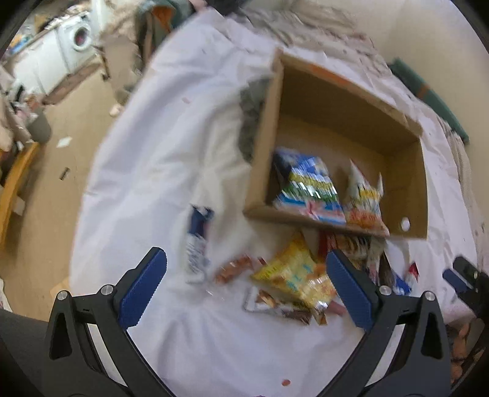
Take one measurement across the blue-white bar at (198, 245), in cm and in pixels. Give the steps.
Physical size ≈ 2.3 cm
Edges: (186, 244), (206, 246)
Size in pixels = sqrt((206 - 186)^2 + (246 - 244)^2) = 20 px
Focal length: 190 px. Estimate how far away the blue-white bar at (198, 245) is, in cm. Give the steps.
Distance from the camera = focal length * physical size / size in pixels = 190 * 2.3 / 20 = 21.8 cm
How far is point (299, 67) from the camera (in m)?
0.188
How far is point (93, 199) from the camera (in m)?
0.207
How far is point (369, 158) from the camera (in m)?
0.301
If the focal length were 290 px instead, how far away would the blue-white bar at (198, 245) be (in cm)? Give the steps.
Distance from the camera = focal length * physical size / size in pixels = 290 * 2.3 / 20 = 33.4 cm
